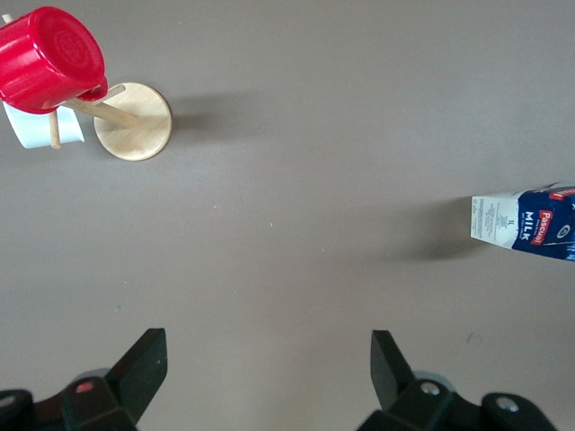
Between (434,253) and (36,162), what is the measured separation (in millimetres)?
692

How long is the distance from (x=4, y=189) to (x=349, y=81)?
0.61 m

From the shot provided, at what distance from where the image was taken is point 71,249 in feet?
1.96

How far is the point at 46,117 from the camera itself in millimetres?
401

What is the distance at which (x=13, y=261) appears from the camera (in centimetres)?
60.0

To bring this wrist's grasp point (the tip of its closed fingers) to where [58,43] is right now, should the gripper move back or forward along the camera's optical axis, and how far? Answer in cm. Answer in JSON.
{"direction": "forward", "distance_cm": 12.1}

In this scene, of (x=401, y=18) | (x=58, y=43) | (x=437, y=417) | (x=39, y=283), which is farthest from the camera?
(x=39, y=283)

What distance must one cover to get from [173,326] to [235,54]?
0.47 m

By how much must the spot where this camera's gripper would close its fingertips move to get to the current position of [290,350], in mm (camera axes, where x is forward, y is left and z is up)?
(453, -11, -171)

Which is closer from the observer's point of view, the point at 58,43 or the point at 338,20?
the point at 58,43

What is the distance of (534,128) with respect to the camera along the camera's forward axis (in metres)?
0.57

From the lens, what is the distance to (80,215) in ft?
1.94

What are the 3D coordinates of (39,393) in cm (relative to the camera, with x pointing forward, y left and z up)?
(62.9, 45.5, -31.8)

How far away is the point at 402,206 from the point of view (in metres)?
0.59

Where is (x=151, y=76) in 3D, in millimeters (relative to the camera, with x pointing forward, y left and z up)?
(564, 227, 233)

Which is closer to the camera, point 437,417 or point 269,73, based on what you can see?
point 437,417

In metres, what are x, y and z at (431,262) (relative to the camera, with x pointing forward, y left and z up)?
(0.597, -0.243, -0.075)

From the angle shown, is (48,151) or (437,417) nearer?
(437,417)

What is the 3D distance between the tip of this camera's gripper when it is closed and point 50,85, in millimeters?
292

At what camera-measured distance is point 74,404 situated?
0.10 m

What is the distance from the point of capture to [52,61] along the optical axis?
0.28 meters

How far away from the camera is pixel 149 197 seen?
587 mm

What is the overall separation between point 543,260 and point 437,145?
0.902 feet

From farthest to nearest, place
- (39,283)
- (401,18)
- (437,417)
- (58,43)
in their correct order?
(39,283)
(401,18)
(58,43)
(437,417)

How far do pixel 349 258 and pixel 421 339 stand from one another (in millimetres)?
199

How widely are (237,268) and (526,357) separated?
53.9 centimetres

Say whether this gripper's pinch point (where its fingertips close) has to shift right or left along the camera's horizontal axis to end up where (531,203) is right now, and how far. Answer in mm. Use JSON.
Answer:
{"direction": "right", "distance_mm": 329}
